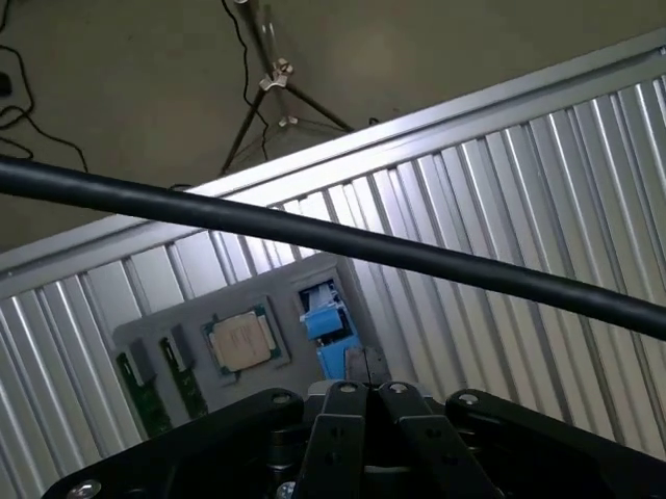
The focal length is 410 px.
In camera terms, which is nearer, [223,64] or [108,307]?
[108,307]

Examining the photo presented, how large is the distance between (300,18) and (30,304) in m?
1.139

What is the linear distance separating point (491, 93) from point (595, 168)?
0.113m

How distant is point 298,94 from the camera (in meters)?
0.828

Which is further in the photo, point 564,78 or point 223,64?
point 223,64

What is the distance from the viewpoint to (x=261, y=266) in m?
0.346

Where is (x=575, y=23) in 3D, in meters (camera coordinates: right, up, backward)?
(0.727, 0.690, -1.209)

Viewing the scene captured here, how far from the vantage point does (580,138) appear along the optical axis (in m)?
0.351

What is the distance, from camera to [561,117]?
349 millimetres

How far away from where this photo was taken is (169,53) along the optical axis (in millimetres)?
1192

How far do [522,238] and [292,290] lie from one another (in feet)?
0.662

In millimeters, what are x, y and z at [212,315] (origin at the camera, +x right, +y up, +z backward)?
(-98, -50, -335)

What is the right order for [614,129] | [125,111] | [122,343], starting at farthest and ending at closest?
[125,111] > [614,129] > [122,343]

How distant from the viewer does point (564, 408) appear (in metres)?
0.360

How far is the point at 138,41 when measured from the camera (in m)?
1.192

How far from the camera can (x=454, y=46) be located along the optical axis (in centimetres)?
120.3

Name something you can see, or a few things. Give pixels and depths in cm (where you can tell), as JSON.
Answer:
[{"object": "black cable", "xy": [333, 244]}, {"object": "tripod", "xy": [273, 78], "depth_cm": 78.6}, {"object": "small square chip", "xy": [240, 339], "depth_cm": 32.8}]

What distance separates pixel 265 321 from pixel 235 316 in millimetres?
25
